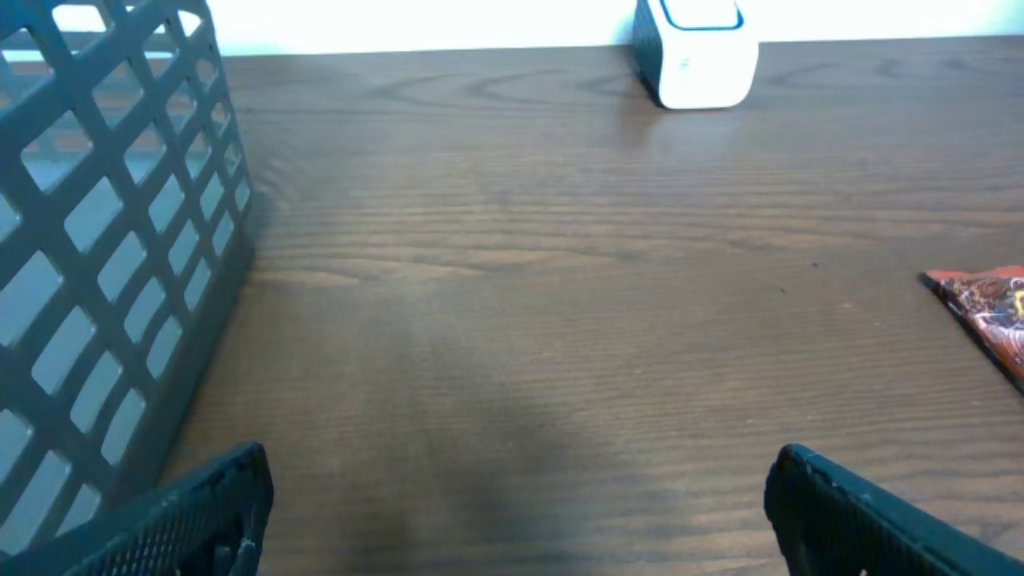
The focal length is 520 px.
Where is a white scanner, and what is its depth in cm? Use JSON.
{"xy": [695, 42], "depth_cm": 42.8}
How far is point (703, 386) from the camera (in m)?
0.266
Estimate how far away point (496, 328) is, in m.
0.288
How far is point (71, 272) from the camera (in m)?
0.153
